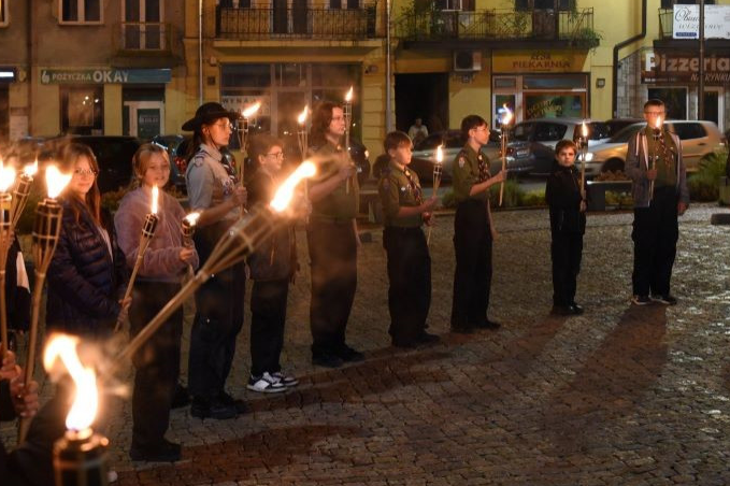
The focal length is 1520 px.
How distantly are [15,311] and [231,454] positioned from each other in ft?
6.51

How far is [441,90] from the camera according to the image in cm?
4688

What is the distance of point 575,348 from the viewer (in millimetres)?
11966

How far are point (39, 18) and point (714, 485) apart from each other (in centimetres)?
4025

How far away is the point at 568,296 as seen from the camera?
1388 centimetres

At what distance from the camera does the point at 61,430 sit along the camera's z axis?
11.5ft

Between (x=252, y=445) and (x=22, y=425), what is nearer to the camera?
(x=22, y=425)

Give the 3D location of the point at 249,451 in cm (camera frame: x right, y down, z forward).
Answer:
(-65, 118, 858)

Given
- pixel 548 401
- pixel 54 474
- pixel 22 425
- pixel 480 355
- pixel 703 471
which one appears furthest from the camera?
pixel 480 355

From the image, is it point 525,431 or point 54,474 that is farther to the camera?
point 525,431

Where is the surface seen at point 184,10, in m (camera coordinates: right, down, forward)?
(-5.42, -6.98, 45.81)

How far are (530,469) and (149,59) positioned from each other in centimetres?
3884

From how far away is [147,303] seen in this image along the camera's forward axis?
8540 mm

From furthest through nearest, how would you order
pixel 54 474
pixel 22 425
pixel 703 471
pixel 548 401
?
pixel 548 401 > pixel 703 471 > pixel 22 425 > pixel 54 474

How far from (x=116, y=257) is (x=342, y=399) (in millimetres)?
2490

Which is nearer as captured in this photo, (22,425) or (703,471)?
(22,425)

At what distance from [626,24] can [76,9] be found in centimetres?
1691

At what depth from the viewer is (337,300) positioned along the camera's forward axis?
1145 cm

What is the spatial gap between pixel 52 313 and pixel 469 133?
5.99 m

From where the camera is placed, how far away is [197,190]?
9443 mm

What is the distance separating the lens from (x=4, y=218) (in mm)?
4558

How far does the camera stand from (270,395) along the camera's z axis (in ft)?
33.6

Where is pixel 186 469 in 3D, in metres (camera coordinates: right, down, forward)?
(-0.96, 1.22, 8.16)
